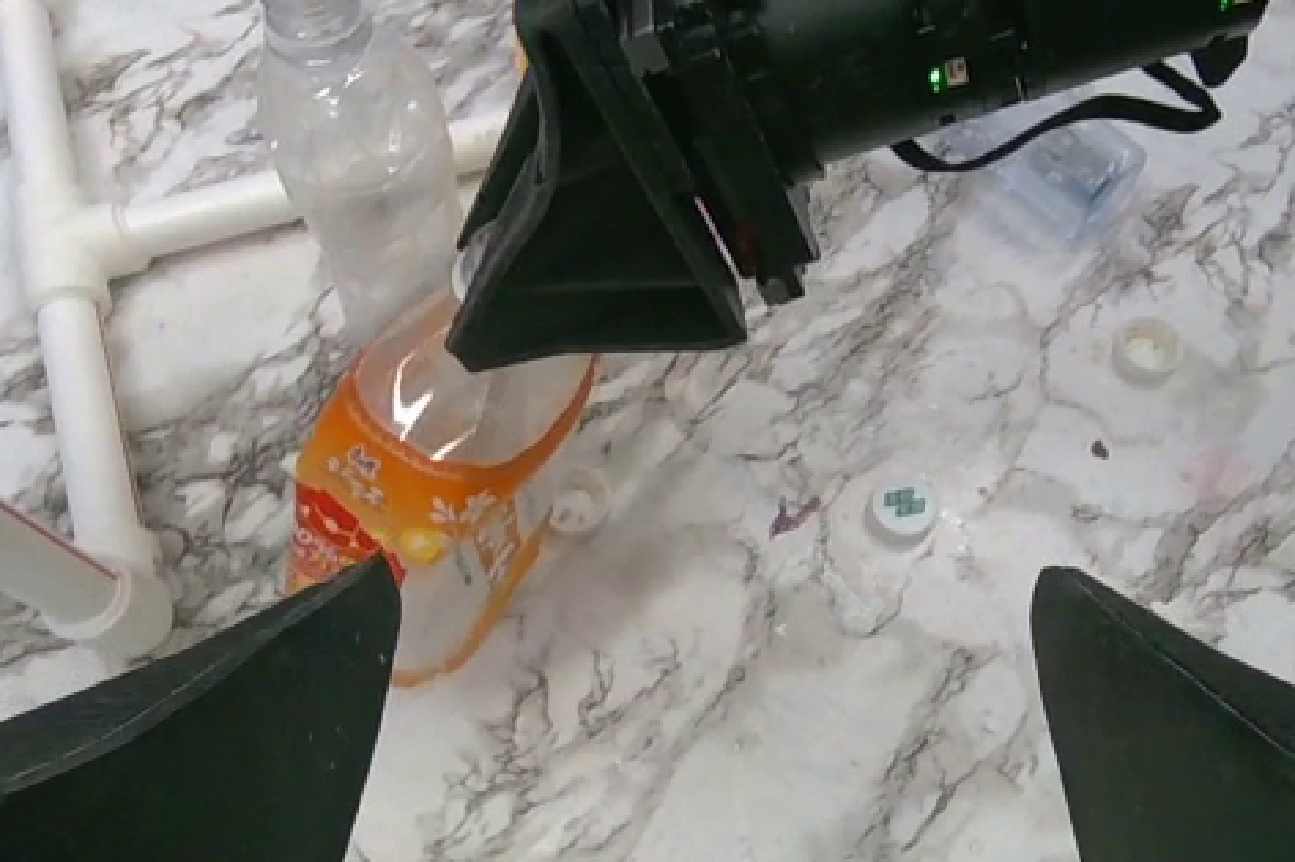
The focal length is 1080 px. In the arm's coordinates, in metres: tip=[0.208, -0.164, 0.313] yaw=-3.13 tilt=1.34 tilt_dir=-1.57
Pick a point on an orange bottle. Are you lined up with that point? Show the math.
Orange bottle: pixel (439, 502)
Spot straight below the gripper: (710, 847)
Offset right in the picture ≈ -0.079 m
Offset up in the picture ≈ 0.074 m
Picture right, in the arm's axes = (cos(yaw), sin(yaw)) = (cos(-3.13), sin(-3.13)) = (-1.000, -0.012)
Picture up, in the arm's axes = (-sin(yaw), cos(yaw)) = (0.012, -1.000)
Move = offset right · picture right + offset up · picture up = -0.079 · (-1.000, -0.012) + 0.074 · (0.012, -1.000) = (0.080, -0.073) m
New position = tip + move = (0.208, -0.164) + (0.080, -0.073) = (0.288, -0.237) m
Distance to move = √(0.080² + (-0.073)²) = 0.108 m
Lined up (within 0.02 m)? 0.108 ≥ 0.02, so no
